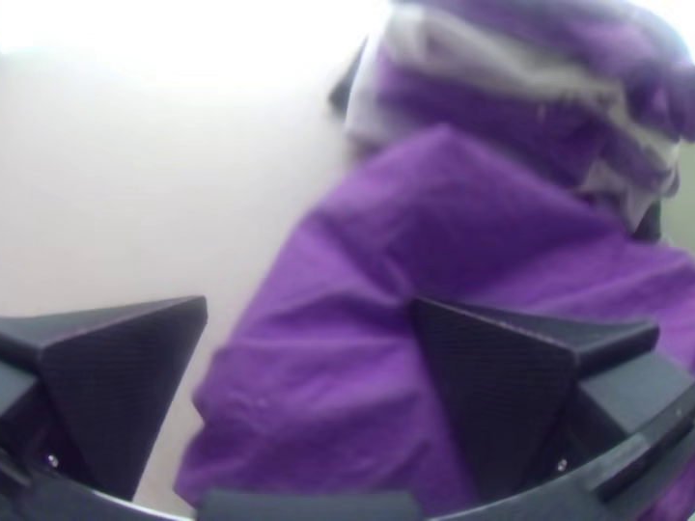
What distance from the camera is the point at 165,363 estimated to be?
0.079 metres

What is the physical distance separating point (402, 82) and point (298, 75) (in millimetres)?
137

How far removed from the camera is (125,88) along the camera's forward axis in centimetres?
25.6

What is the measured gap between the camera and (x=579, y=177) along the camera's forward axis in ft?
0.623

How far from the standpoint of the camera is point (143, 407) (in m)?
0.066

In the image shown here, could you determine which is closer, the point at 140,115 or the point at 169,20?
the point at 140,115

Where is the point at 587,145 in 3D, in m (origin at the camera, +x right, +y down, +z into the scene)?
(0.174, -0.074, 0.179)

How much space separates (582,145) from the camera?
0.180 meters

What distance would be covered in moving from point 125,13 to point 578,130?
66.4cm

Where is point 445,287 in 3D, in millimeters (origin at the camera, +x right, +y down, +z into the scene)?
(33, 10, 108)

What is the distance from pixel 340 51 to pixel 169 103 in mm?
184

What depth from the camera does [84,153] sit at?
215 mm

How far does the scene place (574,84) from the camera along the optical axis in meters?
0.145

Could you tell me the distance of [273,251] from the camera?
195 millimetres

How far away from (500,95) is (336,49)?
0.207 m

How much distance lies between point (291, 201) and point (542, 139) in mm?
177

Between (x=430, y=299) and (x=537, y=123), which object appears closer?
(x=430, y=299)

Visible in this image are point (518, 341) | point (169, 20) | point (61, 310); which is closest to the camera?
point (518, 341)

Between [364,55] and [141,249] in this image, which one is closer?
[141,249]

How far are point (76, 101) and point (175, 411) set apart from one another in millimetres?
346

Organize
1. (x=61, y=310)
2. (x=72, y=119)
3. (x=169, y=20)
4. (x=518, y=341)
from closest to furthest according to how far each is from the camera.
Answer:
(x=518, y=341)
(x=61, y=310)
(x=72, y=119)
(x=169, y=20)

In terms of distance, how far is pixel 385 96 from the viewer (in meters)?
0.189

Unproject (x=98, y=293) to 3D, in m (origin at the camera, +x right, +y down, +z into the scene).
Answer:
(-0.157, 0.027, 0.169)
